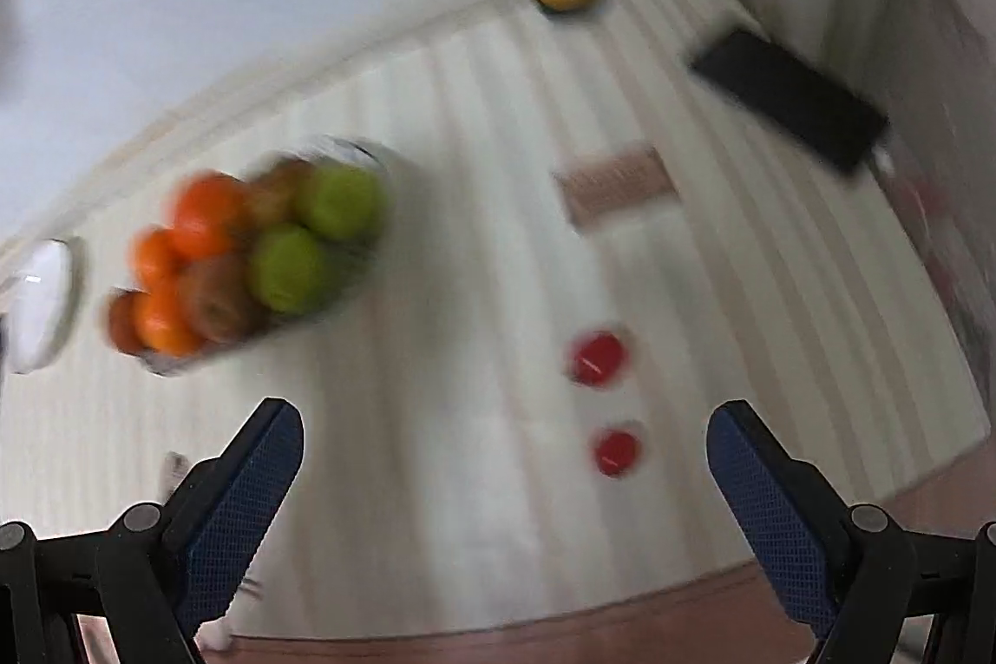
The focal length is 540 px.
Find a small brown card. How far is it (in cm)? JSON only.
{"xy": [610, 186], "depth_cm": 35.4}
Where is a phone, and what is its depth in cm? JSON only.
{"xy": [745, 64], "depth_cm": 35.5}
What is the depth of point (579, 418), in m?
0.297
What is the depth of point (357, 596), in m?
0.282
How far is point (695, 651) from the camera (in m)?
0.222
